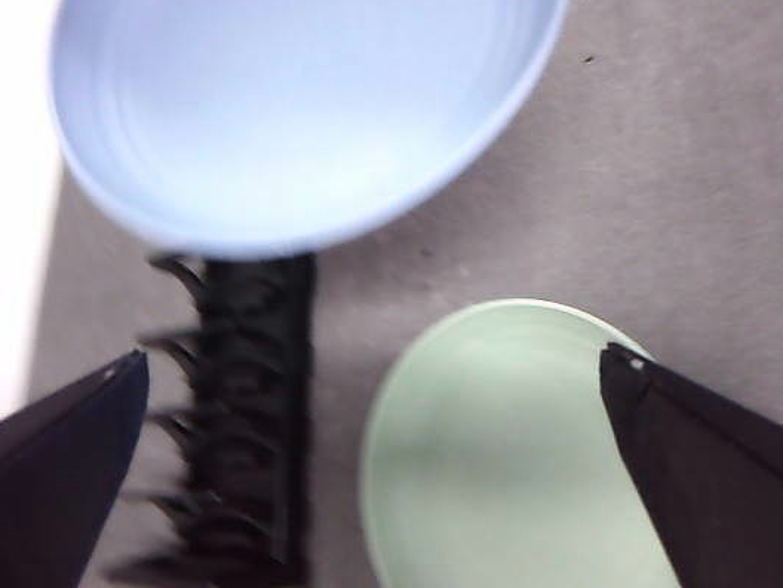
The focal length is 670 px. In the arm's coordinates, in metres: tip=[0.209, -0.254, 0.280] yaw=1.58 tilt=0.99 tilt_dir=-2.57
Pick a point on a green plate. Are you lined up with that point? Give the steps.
Green plate: at (499, 483)
Where the gripper would land if lowered straight down: (734, 470)
Gap right in the picture ≈ -0.123 m
Gap up in the picture ≈ 0.001 m
Picture right, in the arm's axes = (cos(yaw), sin(yaw)) = (cos(1.58), sin(1.58)) = (-0.009, 1.000)
Picture up, in the arm's axes = (-sin(yaw), cos(yaw)) = (-1.000, -0.009)
Move = gap right · picture right + gap up · picture up = -0.123 · (-0.009, 1.000) + 0.001 · (-1.000, -0.009) = (0.000, -0.123) m
Target = tip + move = (0.209, -0.254) + (0.000, -0.123) = (0.209, -0.377) m
Length of the move = √(0.000² + (-0.123)²) = 0.123 m
Lined up (within 0.02 m)? 0.123 ≥ 0.02, so no
